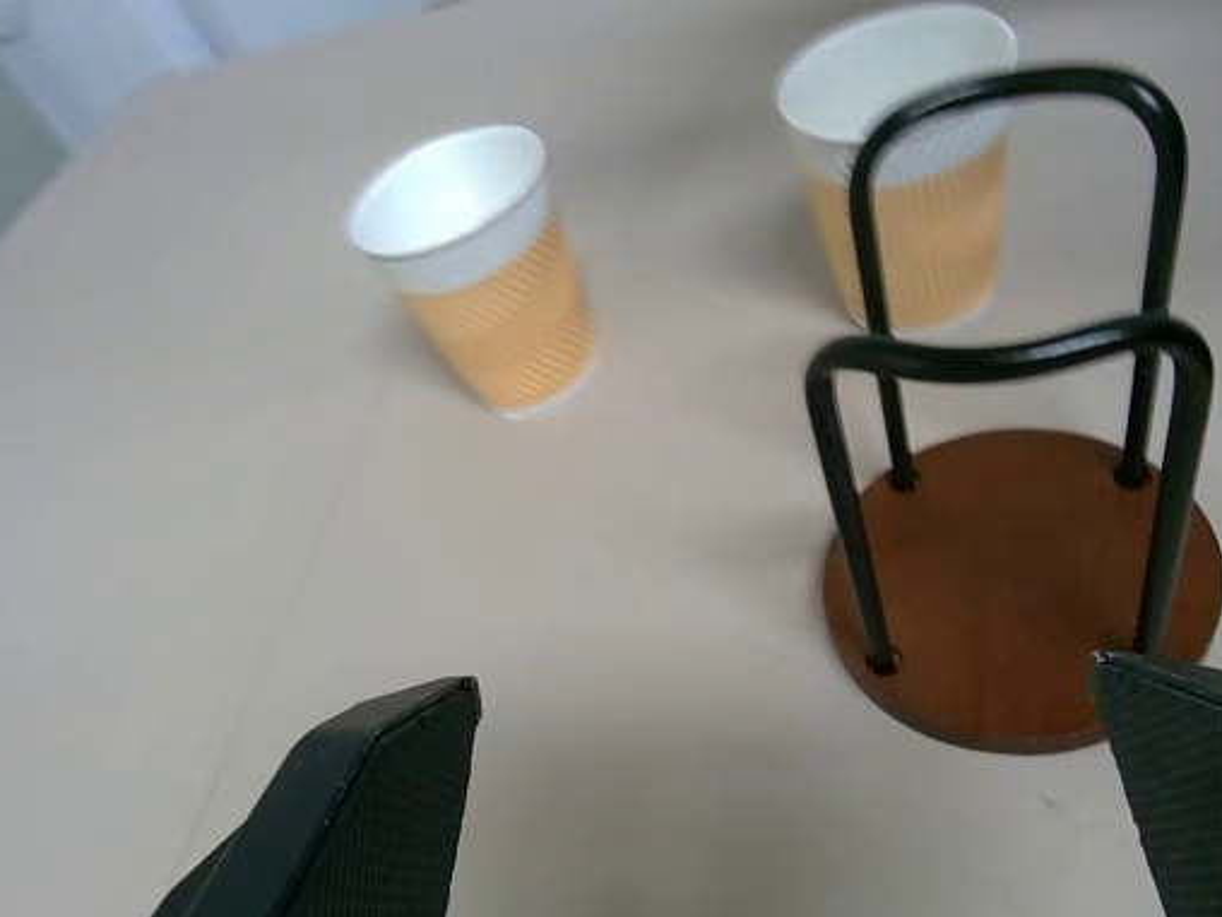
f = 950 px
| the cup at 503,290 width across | 6.2 cm. |
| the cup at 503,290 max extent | 10.0 cm. |
